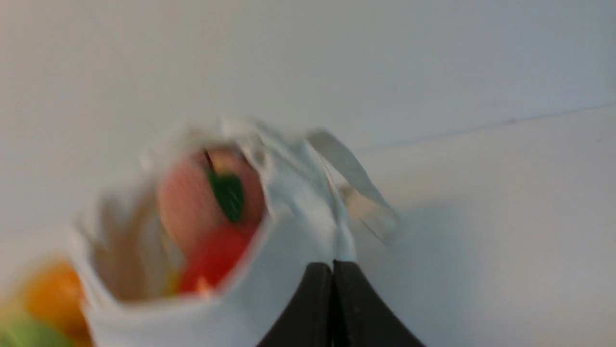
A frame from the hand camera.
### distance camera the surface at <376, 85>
around 54.7 centimeters

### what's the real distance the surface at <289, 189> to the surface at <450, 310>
around 16.1 centimeters

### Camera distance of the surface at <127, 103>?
around 56.7 centimeters

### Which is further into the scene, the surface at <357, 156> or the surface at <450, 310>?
the surface at <357, 156>

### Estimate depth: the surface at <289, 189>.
around 31.7 centimeters

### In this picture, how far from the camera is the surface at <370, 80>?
around 54.4 centimeters

